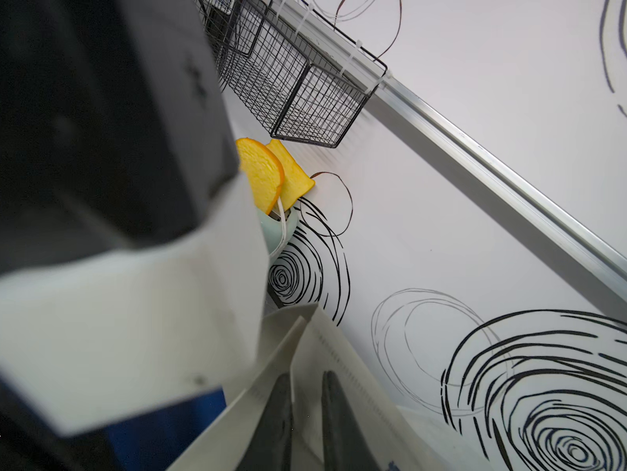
Prompt: Report the point-to-point distance between the toaster near x=274, y=236 and the spot at pixel x=587, y=390.
Response: Just about 45.7 cm.

Prompt: Report the point-to-point distance between the spot at pixel x=482, y=433 and the spot at pixel x=564, y=326.
Response: Just about 19.8 cm.

Prompt: Report the point-to-point distance between the spot at pixel x=444, y=123 and the spot at pixel x=276, y=199.
Response: Just about 26.4 cm.

Prompt: Report the point-to-point distance between the spot at pixel x=341, y=189 and the spot at pixel x=586, y=200.
Response: Just about 32.1 cm.

